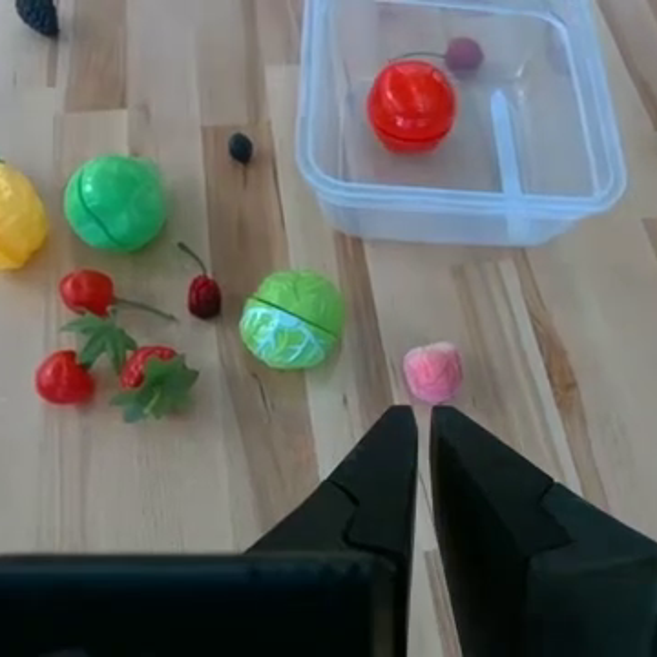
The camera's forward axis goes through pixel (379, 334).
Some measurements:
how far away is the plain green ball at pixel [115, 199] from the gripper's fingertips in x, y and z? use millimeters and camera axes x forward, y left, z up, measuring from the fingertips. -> (191, 145, 88)
